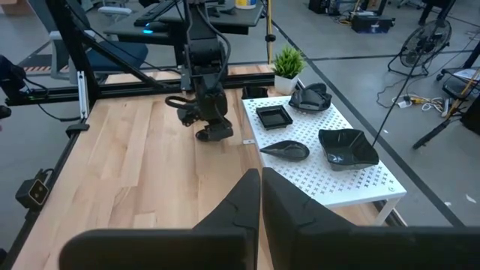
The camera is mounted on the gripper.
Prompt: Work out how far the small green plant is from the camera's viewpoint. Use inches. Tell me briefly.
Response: 31.9 inches.

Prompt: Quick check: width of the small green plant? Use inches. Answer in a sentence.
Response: I'd put it at 4.2 inches.

